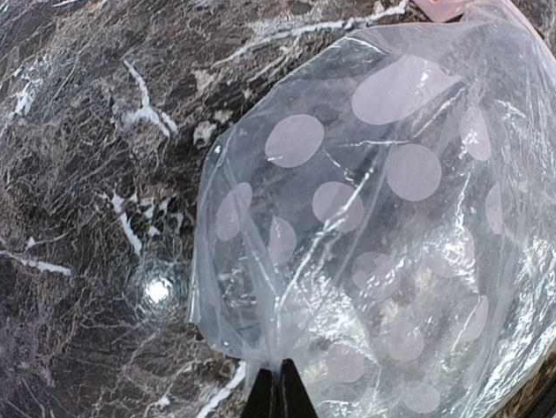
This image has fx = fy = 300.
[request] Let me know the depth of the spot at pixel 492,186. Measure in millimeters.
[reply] Maybe 168mm.
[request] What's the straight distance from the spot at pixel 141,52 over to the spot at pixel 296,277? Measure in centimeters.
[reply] It's about 17.4cm.
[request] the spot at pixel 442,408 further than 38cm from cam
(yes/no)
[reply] no
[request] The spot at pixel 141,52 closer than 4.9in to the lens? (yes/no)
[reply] no
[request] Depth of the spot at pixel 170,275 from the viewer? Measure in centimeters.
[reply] It's roughly 16.2cm from the lens.
